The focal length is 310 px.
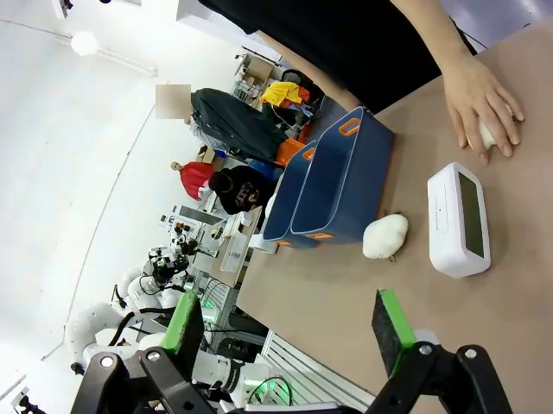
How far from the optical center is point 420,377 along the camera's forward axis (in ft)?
0.260

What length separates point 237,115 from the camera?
7.001ft

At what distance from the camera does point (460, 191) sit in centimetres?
33.2

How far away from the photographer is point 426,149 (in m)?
0.512

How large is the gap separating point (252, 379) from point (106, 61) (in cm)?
542.2

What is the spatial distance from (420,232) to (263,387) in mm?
798

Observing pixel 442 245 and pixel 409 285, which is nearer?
pixel 442 245

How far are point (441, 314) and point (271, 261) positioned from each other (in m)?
0.753

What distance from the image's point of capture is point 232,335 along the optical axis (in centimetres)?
203.3

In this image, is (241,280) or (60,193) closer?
(241,280)

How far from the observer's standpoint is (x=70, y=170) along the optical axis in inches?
159.46

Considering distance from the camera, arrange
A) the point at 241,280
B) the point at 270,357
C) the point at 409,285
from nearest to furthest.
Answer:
the point at 409,285 → the point at 270,357 → the point at 241,280

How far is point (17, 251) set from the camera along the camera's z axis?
3530 millimetres

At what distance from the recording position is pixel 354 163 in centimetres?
55.9

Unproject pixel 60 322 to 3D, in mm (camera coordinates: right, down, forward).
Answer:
(-3271, 1651, 3746)

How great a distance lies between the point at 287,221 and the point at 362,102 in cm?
40.2

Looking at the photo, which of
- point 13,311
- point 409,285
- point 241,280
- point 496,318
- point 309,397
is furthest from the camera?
point 13,311

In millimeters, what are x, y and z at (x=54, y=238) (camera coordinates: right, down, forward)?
(-3344, 381, 3861)

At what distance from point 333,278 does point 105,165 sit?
469.1 cm

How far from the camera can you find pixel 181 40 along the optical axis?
3949mm

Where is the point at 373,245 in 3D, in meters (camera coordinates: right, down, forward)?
(0.155, 0.052, 0.488)

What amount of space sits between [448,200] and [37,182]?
5182 mm
